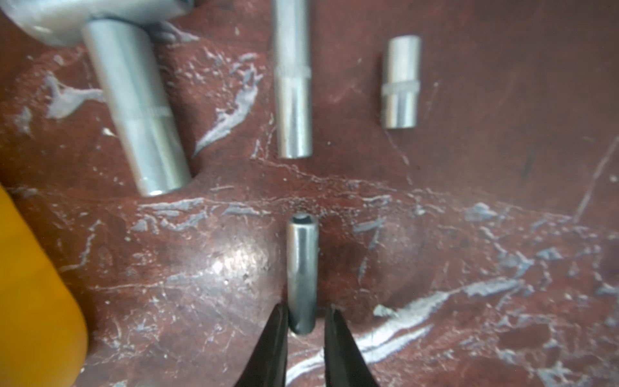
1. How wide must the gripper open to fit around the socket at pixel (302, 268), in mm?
13 mm
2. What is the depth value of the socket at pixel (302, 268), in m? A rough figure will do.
0.09 m
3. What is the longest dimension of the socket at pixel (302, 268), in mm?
49 mm
